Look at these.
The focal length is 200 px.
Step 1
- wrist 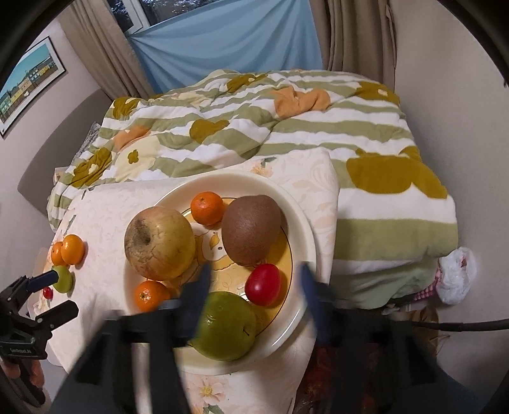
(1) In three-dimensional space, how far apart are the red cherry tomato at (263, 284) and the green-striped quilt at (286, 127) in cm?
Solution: 57.5
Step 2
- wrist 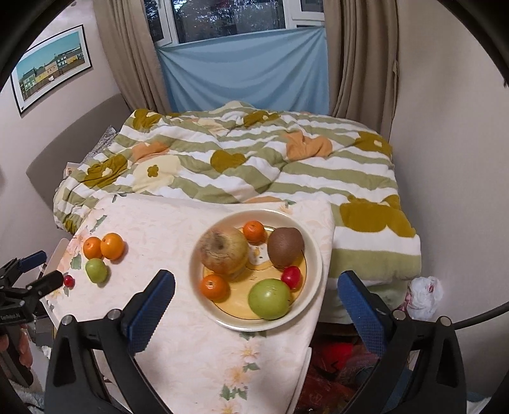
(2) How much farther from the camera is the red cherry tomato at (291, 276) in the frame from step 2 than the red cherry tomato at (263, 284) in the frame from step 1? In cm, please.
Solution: 11.6
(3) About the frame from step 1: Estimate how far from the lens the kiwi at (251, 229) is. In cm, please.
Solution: 15.5
